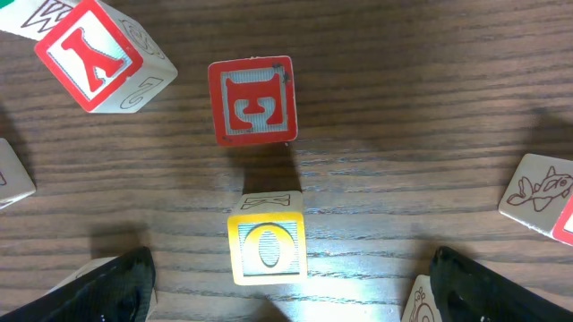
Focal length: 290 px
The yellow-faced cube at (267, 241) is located 16 mm from the end effector's fingertips.
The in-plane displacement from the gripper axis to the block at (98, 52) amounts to 66 mm left and 62 mm up.
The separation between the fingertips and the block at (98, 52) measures 98 mm.
